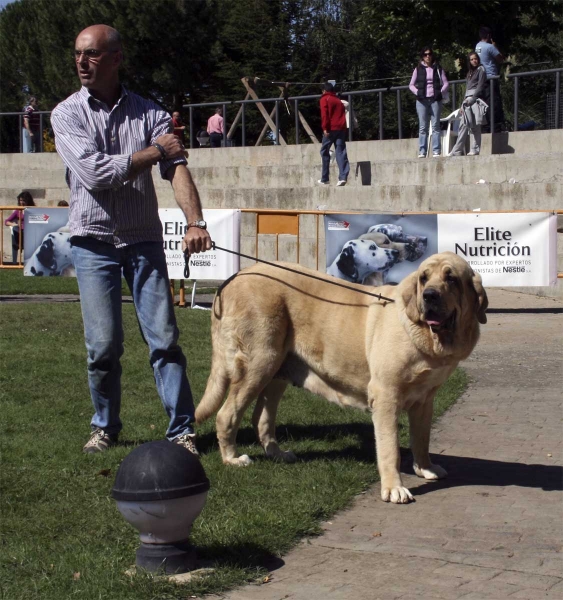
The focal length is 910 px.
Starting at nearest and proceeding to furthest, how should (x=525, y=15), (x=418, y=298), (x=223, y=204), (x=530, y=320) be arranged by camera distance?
(x=418, y=298) → (x=530, y=320) → (x=223, y=204) → (x=525, y=15)

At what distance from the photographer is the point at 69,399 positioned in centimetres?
739

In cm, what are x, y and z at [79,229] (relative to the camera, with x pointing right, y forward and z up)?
(-122, 553, 43)

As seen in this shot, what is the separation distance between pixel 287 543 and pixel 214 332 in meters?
1.81

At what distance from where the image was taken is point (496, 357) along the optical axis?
9719 mm

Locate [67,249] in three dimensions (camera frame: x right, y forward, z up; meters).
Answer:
(-3.43, 14.62, 0.81)

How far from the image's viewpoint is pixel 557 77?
58.7 ft

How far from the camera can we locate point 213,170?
21719 mm

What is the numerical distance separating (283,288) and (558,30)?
24157mm

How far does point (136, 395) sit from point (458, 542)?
12.8 feet

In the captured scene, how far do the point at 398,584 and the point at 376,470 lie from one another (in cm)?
175

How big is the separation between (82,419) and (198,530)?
8.56 feet

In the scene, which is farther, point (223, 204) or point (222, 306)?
point (223, 204)

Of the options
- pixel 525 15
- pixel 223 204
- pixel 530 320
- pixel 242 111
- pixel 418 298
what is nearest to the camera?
pixel 418 298

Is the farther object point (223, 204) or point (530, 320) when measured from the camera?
point (223, 204)

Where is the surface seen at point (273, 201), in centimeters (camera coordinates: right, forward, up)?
(-16, 1853, 200)

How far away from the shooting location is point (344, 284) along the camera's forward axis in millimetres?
5719

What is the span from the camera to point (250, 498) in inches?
196

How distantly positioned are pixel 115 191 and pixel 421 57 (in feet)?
44.7

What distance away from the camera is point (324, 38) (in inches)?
1577

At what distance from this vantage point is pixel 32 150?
2766 cm

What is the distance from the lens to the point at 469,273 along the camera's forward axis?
5.16 meters

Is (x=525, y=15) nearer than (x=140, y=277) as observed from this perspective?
No
